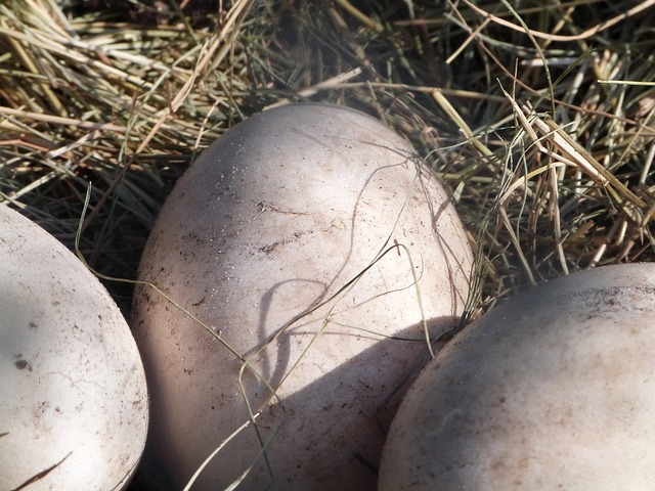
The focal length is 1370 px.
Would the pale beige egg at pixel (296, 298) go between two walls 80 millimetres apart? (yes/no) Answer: yes
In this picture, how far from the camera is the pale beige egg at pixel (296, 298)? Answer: The pale beige egg at pixel (296, 298) has a depth from the camera of 23.7 centimetres.
